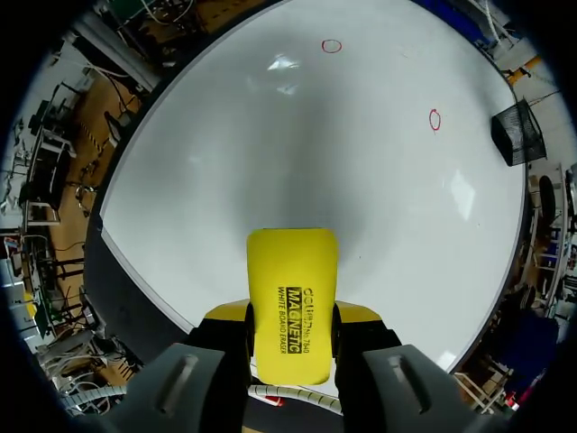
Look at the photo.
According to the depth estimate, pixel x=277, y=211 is 16.0 centimetres from the camera.
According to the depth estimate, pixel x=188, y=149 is 16.3 centimetres from the camera.
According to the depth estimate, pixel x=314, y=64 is 16.0 centimetres from the camera.
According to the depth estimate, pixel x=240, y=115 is 16.2 centimetres from the camera.
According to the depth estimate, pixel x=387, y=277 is 15.6 centimetres from the camera.
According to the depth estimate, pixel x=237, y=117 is 16.2 centimetres from the camera.
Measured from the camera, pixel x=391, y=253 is 15.7 centimetres away.
